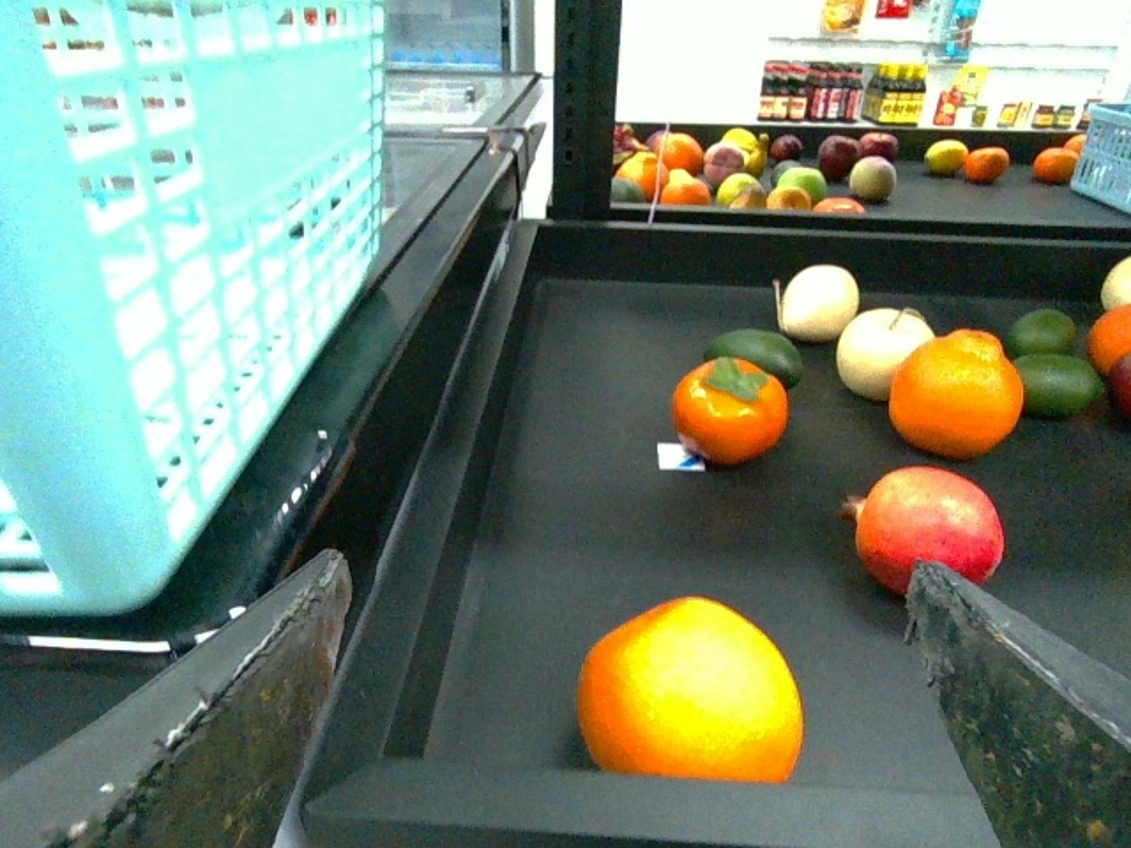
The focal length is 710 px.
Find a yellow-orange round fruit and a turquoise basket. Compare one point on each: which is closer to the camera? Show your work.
Yellow-orange round fruit: pixel (690, 691), depth ≈ 28.5 cm
Turquoise basket: pixel (161, 265), depth ≈ 18.3 cm
Compare the depths: 18.3 < 28.5
Closer to the camera: turquoise basket
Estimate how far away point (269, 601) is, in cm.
8.5
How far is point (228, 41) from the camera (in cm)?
21.5
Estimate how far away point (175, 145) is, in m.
0.190
